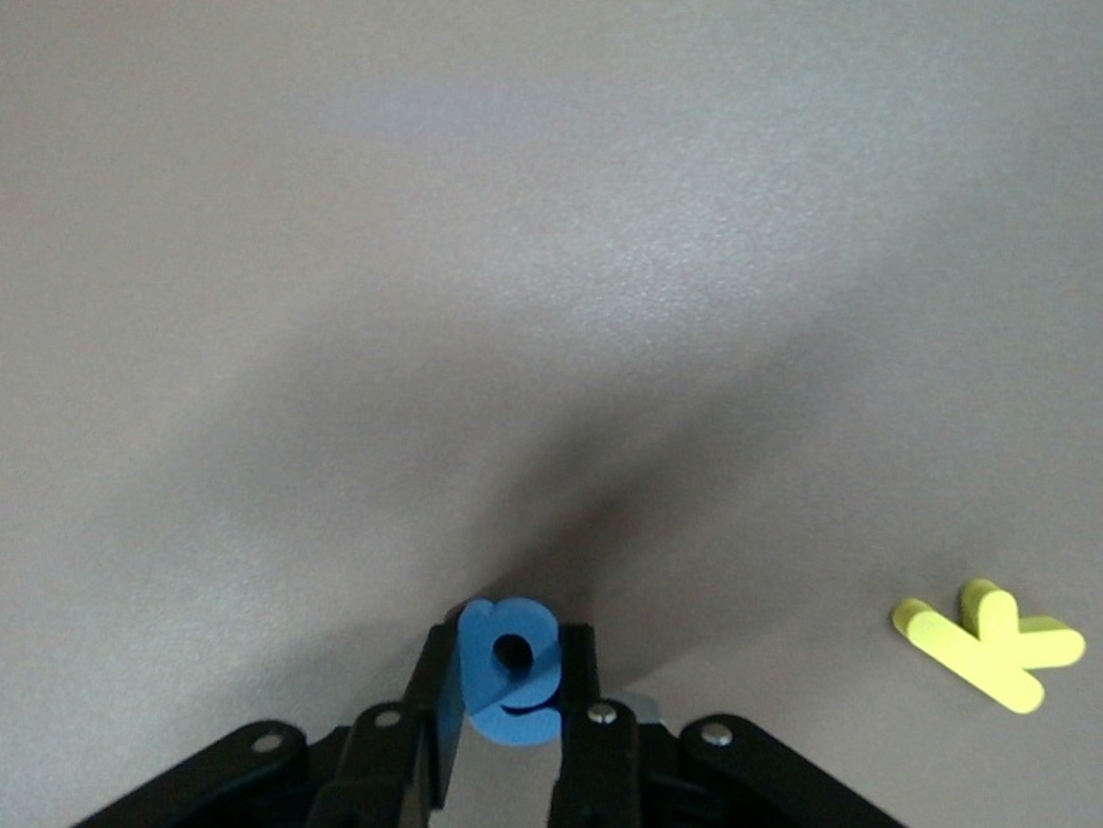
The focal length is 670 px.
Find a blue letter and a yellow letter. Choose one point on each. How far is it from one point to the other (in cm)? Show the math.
Blue letter: pixel (514, 711), depth ~ 14.6 cm
Yellow letter: pixel (991, 637), depth ~ 14.2 cm
Gap across the image ~ 10.4 cm
Depth gap = 14.6 - 14.2 = 0.4 cm
Distance = sqrt(gap across the image**2 + depth gap**2) = sqrt(10.4**2 + 0.4**2) = 10.4 cm
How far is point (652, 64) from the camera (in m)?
0.142
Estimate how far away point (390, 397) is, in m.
0.153
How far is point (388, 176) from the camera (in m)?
0.148
